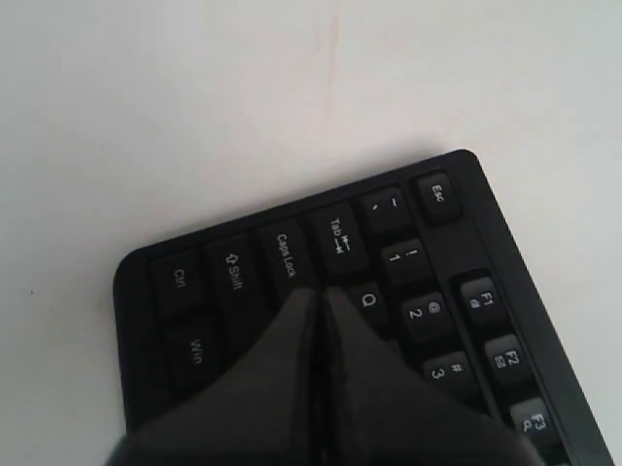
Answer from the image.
1. vertical distance from gripper axis to the Tab key at [340, 236] (gripper frame) in centimetres? Reply in plain English.
Target offset 0.8 cm up.
2. Left of the end effector or right of it, where's the keyboard at [457, 292]? Reply in plain English.
The answer is right.
3. What's the remaining forward stroke to the keyboard at [457, 292] in centimetres? Reply in plain English.
3.9 cm from the fingertips.
4. how far do the fingers have to go forward to get to the Tab key at [340, 236]
I need it in centimetres. Reply in plain English.
5.2 cm along the approach axis.
5. For the Tab key at [340, 236], what's the left/right correction for the gripper in centimetres? Reply in plain English.
Just about 1.0 cm to the right.
